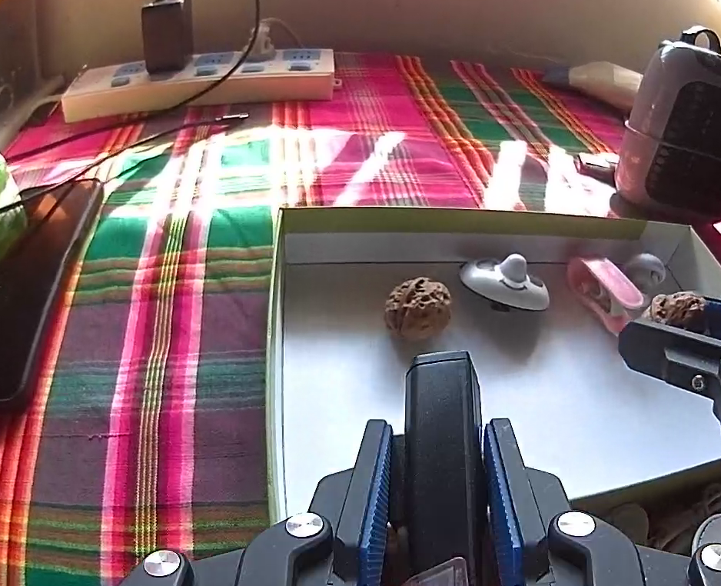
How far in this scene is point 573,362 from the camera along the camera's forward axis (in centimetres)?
20.5

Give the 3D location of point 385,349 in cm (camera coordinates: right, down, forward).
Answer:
(1.1, 2.4, 20.5)

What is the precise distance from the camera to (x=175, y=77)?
0.359 m

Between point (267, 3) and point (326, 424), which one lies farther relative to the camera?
point (267, 3)

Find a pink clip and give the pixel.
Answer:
(603, 284)

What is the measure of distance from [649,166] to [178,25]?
38.9 centimetres

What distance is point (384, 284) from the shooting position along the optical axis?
9.14 inches

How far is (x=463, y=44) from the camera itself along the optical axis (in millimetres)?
514

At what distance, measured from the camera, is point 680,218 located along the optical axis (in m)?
0.303

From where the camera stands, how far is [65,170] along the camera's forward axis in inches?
11.77

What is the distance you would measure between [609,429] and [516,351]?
0.056m

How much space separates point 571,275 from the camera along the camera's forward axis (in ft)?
0.758

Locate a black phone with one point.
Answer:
(11, 298)

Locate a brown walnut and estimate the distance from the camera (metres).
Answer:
[419,307], 0.194 metres

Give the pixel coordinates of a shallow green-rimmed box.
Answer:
(277, 375)

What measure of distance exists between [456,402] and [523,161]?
10.62 inches

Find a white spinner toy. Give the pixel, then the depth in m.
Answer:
[505,283], 0.207 m

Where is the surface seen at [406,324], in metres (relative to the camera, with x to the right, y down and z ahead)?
(0.019, 0.013, 0.195)

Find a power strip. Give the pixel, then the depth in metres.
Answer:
(200, 83), 0.357 metres

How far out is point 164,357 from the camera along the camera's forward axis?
19.8 centimetres

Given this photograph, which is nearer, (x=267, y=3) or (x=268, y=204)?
(x=268, y=204)

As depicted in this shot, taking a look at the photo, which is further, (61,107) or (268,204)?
(61,107)

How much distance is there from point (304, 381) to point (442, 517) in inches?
4.13
